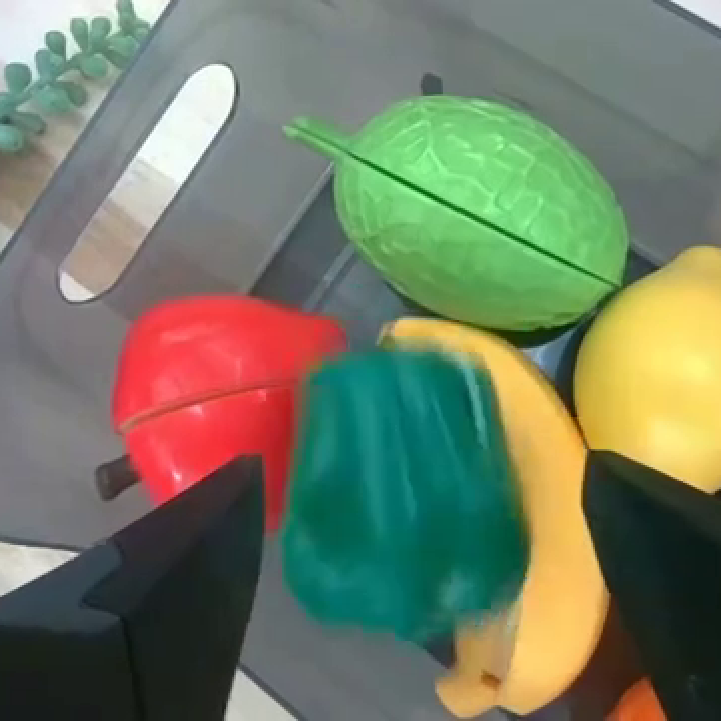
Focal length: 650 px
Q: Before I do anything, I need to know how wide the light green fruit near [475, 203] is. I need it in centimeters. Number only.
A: 6.1
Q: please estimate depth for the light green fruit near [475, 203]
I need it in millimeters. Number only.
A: 134
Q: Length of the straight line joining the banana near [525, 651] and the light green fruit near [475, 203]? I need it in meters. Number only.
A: 0.096
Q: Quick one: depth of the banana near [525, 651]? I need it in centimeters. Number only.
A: 13.9
